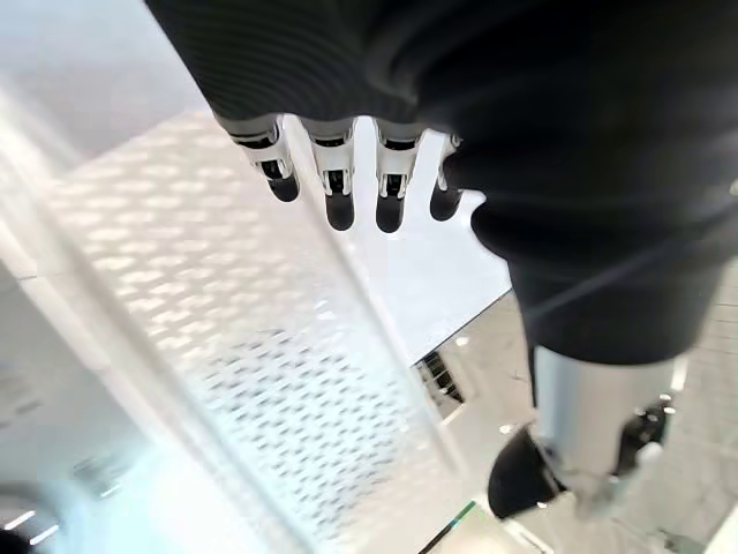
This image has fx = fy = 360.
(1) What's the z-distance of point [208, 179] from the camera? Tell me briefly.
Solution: Measured from the camera, point [208, 179] is 9.5 in away.
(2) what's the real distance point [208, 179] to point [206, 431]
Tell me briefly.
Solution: A straight line from point [208, 179] to point [206, 431] would be 6.5 in long.
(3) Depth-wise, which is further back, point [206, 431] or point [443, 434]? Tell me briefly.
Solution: Comparing point [206, 431] with point [443, 434], the object at greater depth is point [443, 434].
